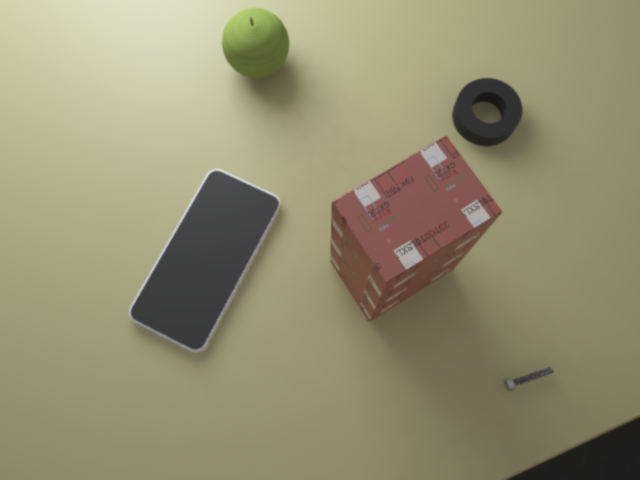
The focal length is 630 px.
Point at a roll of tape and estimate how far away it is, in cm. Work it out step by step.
Position in the image: (495, 97)
Opposite edges: (472, 142), (502, 81)
Size in the image = sqrt((502 - 472)^2 + (142 - 81)^2) = 68 px
Actual size: about 6.6 cm
Distance = focal length * actual size / size in the image = 630 * 6.6 / 68 = 61.1 cm
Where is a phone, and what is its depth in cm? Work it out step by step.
Position in the image: (205, 260)
Opposite edges: (163, 336), (246, 181)
Size in the image = sqrt((246 - 163)^2 + (336 - 181)^2) = 176 px
Actual size: about 15.7 cm
Distance = focal length * actual size / size in the image = 630 * 15.7 / 176 = 56.2 cm
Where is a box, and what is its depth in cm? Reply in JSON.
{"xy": [408, 226], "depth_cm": 40.1}
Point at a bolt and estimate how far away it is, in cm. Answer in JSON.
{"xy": [527, 378], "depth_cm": 52.5}
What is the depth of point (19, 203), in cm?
58.2
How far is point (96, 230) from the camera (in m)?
0.574
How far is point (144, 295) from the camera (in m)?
0.548
